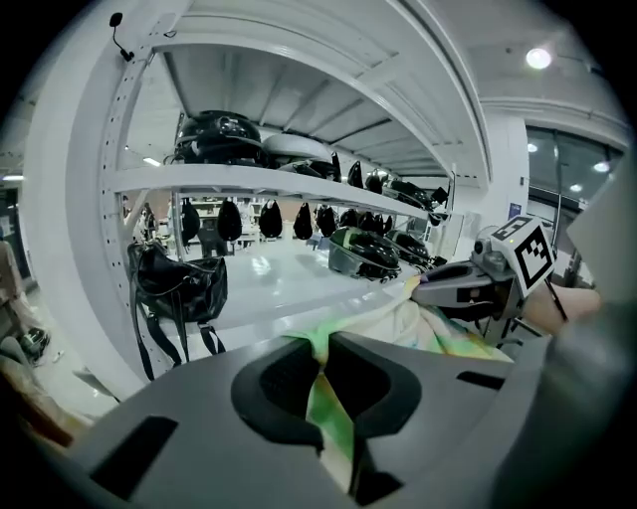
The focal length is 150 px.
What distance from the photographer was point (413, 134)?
58.2 centimetres

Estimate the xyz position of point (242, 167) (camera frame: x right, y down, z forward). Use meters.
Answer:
(-0.181, -0.218, 0.316)

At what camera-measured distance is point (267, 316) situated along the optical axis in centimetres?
49.2

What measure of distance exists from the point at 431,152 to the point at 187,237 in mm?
1580

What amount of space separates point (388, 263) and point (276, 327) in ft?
2.152

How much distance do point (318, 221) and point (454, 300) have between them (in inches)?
44.42

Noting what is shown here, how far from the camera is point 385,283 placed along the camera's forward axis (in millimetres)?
793

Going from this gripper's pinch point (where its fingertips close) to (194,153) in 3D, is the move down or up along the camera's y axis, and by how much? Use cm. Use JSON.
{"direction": "up", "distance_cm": 30.5}

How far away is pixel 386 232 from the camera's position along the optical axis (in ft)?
5.363

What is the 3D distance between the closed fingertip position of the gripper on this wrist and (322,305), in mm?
516

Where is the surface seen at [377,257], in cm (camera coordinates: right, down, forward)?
(33.0, 0.8, 78.0)

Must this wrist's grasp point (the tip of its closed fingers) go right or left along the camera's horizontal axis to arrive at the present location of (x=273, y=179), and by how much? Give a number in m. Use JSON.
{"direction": "left", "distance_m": 0.122}

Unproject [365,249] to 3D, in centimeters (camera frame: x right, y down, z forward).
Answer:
(26.3, -4.0, 78.5)

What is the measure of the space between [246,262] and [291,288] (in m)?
0.388

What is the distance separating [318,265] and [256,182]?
2.125 feet

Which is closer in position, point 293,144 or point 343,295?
point 293,144

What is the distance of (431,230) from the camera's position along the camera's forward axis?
3473 millimetres

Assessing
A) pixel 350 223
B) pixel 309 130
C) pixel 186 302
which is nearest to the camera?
pixel 186 302

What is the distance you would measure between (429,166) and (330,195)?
45.62 inches

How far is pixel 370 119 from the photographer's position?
58.8 centimetres

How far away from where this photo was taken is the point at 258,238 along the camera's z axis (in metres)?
3.719

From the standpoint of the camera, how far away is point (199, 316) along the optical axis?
0.353m

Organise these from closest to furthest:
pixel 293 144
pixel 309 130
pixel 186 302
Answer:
pixel 186 302
pixel 293 144
pixel 309 130

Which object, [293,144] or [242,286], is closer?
[293,144]

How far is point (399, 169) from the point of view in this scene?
1272mm

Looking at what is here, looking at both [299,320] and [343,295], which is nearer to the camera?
[299,320]

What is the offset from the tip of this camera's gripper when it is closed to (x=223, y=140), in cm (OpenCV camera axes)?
(-24.3, -34.6, 17.9)
